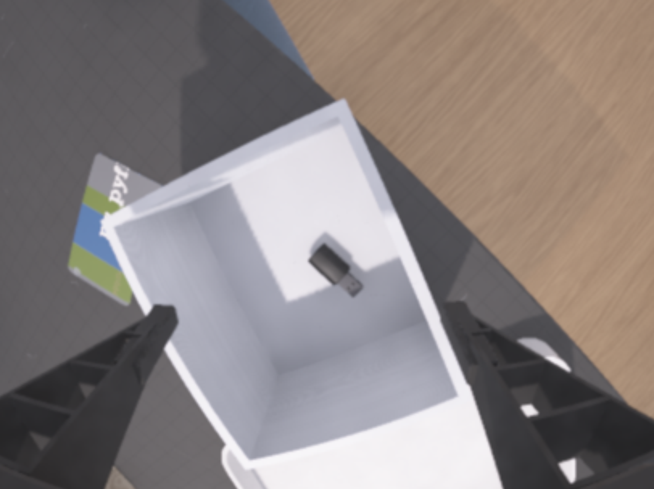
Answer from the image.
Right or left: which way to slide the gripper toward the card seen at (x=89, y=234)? Left, that's it.
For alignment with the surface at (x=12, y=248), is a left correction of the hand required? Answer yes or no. Yes
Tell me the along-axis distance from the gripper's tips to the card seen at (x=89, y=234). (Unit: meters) Approximately 0.096 m.
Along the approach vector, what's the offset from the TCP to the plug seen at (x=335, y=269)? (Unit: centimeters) 7.1 cm forward.
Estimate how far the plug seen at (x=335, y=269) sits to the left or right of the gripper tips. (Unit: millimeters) 11 mm right, roughly.
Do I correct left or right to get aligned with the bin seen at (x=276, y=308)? Confirmed: left.
